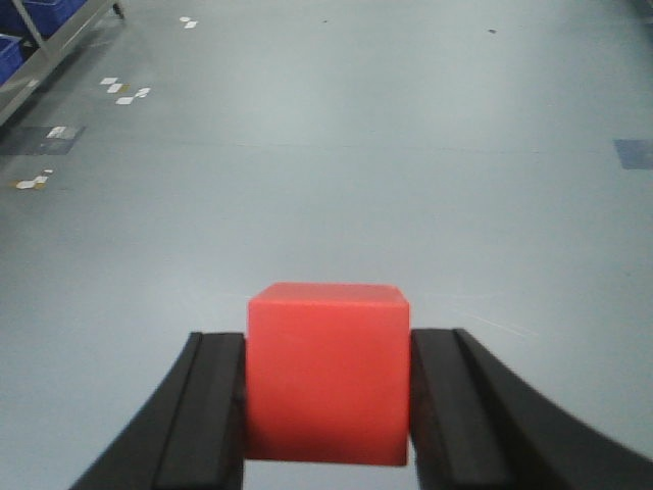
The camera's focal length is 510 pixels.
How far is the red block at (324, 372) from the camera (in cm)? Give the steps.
Actual size ≈ 3.2 cm
Opposite edges: (245, 371), (408, 375)
Size in the image = √((408 − 245)² + (375 − 371)²) = 163 px
Distance = focal length × actual size / size in the image = 510 × 3.2 / 163 = 10.0 cm
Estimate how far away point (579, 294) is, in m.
1.197
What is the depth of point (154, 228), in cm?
151.3
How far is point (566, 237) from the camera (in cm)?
132.7
